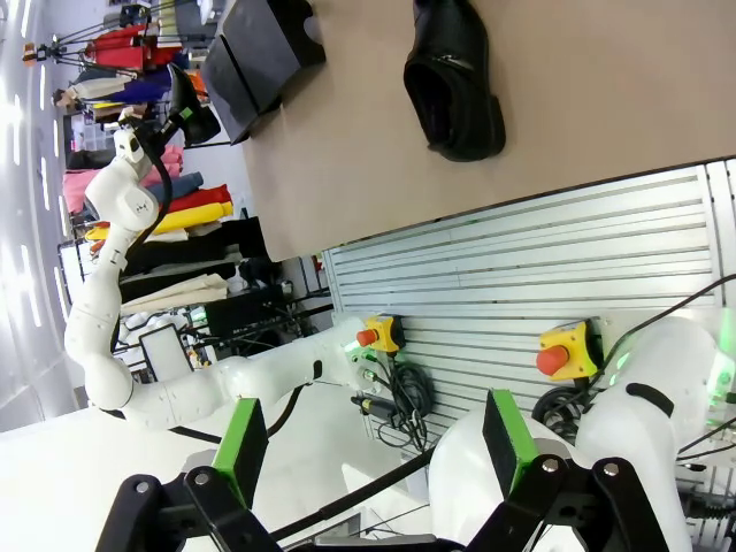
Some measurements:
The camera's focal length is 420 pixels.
is the spot at (334, 445) behind the spot at (228, 175) depth-wise
Return a boolean.
false
is the spot at (565, 92) behind the spot at (92, 159) depth-wise
Return a boolean.
false
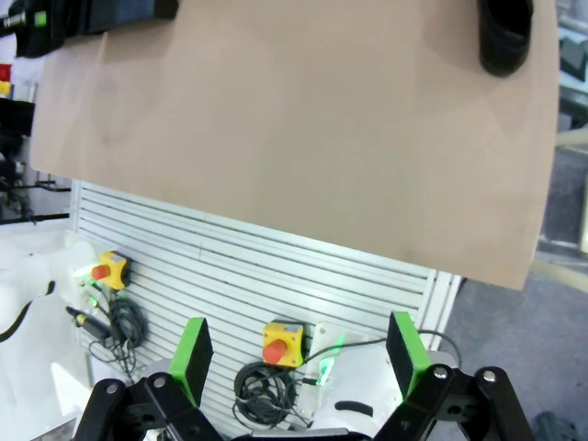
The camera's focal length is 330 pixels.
is the spot at (243, 174) behind the spot at (400, 222) depth-wise
Return a boolean.
true
is the spot at (96, 85) behind the spot at (234, 153) depth-wise
Return a boolean.
true
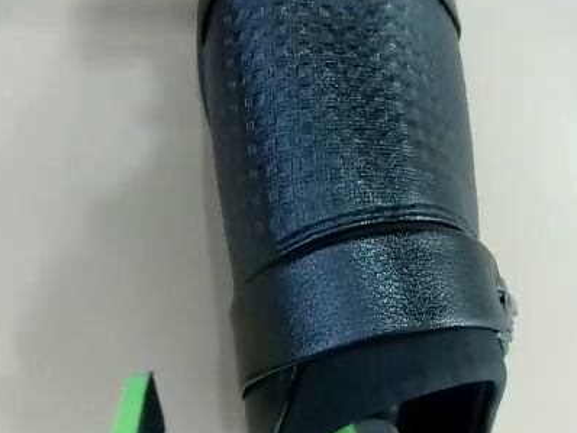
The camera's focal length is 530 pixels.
is the spot at (258, 175) behind the spot at (103, 171) depth-wise
Return a boolean.
false
is the spot at (402, 2) behind the spot at (429, 343) depth-wise
Return a boolean.
true
